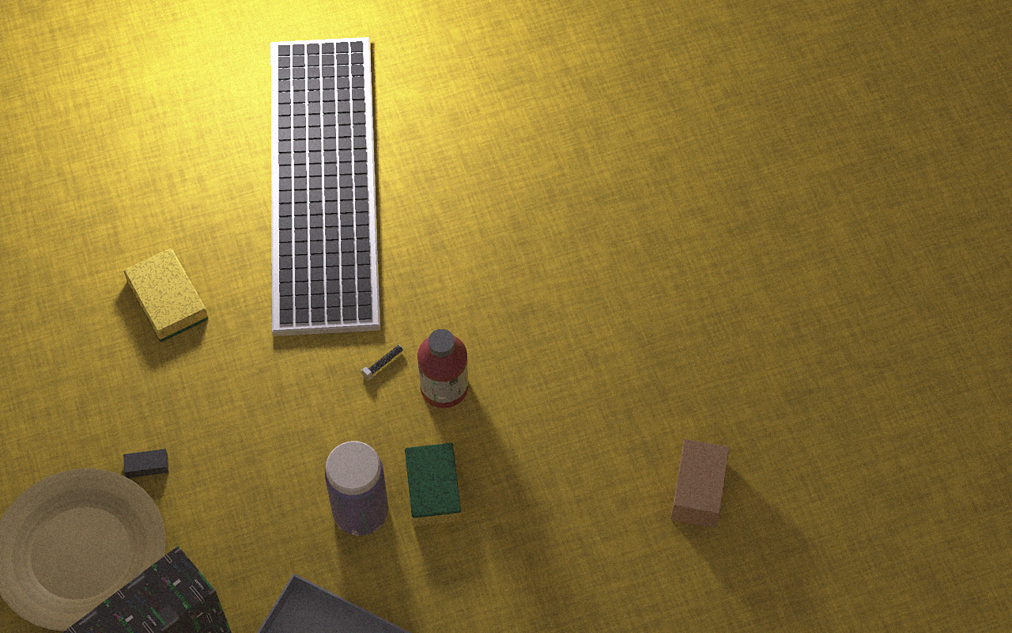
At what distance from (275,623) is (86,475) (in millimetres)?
286

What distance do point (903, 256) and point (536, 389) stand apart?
1.613 ft

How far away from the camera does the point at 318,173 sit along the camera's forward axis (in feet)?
7.78

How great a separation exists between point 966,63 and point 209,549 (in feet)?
3.82

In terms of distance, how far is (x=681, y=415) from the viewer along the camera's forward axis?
2.23 meters

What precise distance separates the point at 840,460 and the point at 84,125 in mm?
1047

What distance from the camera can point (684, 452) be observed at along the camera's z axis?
2.16 meters

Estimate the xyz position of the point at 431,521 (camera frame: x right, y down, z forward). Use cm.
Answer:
(-8.5, 23.3, 215.0)

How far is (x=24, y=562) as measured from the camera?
6.987ft

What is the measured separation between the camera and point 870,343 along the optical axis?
7.459 feet

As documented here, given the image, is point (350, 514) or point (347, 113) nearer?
point (350, 514)

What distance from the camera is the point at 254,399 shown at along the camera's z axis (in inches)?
88.07

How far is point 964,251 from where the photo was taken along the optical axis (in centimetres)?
233.6

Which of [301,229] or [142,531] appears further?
[301,229]

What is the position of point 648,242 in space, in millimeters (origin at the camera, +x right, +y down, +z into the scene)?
(178, -92, 2342)

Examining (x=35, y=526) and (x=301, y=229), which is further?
(x=301, y=229)

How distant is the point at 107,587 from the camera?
211.9cm
